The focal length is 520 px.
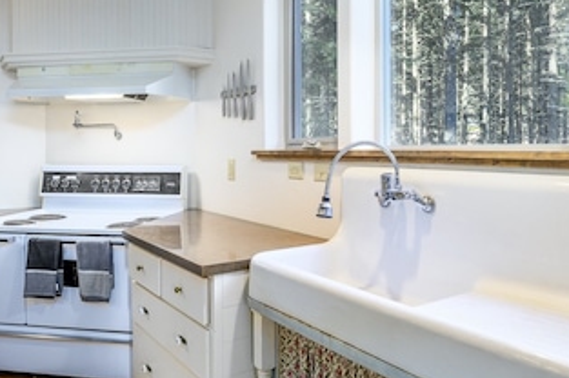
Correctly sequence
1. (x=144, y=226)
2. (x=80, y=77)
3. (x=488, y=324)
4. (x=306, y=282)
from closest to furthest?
(x=488, y=324) < (x=306, y=282) < (x=144, y=226) < (x=80, y=77)

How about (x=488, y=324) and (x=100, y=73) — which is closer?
(x=488, y=324)

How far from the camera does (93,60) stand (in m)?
2.77

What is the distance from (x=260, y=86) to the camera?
2472mm

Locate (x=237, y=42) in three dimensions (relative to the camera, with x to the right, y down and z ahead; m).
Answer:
(-0.24, -0.76, 2.63)

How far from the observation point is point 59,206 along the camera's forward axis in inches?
122

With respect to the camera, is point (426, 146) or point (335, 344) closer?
point (335, 344)

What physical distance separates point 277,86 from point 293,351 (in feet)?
4.33

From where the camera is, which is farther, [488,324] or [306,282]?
[306,282]

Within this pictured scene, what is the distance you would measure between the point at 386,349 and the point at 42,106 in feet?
9.31

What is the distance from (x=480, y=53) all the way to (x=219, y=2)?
1642mm

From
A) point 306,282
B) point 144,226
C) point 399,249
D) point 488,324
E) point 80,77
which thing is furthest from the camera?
point 80,77

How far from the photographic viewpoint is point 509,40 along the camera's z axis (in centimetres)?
152

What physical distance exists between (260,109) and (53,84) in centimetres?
119

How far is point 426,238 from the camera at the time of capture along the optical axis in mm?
1501

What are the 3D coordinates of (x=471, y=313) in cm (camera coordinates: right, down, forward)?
(42, 27, 119)

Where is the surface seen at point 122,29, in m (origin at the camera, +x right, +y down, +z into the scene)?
(-0.88, -0.87, 2.78)

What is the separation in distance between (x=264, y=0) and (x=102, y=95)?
1.00 m

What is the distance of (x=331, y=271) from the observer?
1.76m

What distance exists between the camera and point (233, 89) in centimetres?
267

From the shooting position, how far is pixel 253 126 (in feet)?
8.33

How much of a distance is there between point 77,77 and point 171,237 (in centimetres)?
125

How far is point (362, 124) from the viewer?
1.95 metres
